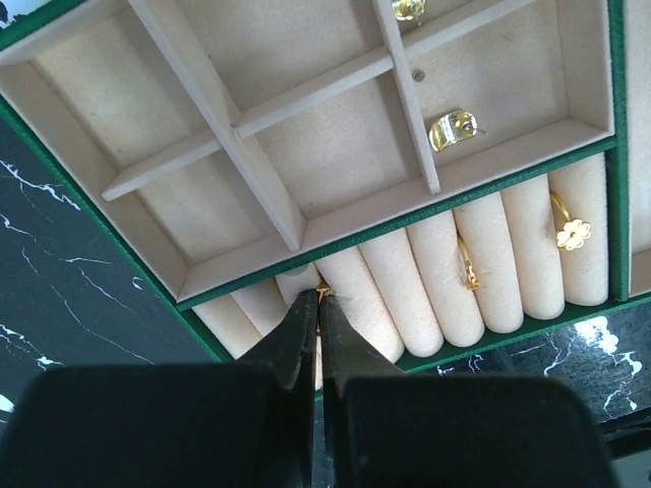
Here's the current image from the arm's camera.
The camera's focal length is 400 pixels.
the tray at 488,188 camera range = 4.5 in
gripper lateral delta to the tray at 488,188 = right 1.9 in
